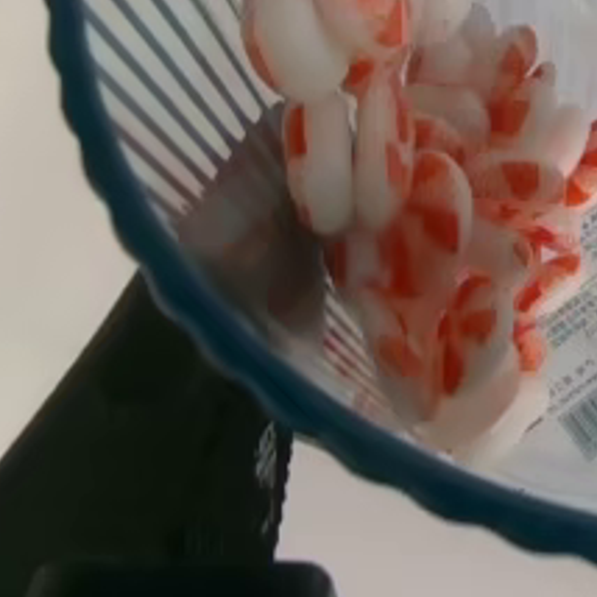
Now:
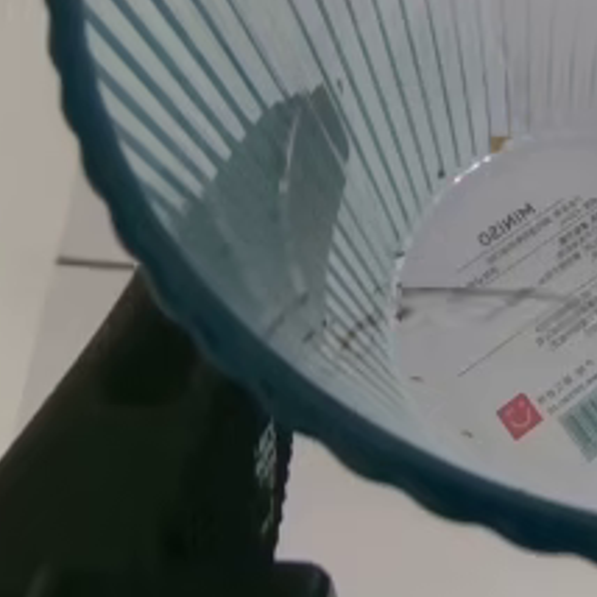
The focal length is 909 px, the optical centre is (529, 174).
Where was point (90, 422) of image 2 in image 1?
on the gripper
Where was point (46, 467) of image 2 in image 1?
on the gripper
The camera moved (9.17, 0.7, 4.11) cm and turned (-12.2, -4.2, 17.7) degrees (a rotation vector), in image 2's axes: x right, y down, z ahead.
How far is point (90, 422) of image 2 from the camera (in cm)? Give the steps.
Same point in image 1: it moves with the camera, so can't triangulate
Estimated depth ≈ 7.5 cm
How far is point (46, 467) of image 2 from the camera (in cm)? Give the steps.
Same point in image 1: it moves with the camera, so can't triangulate
Estimated depth ≈ 7.1 cm
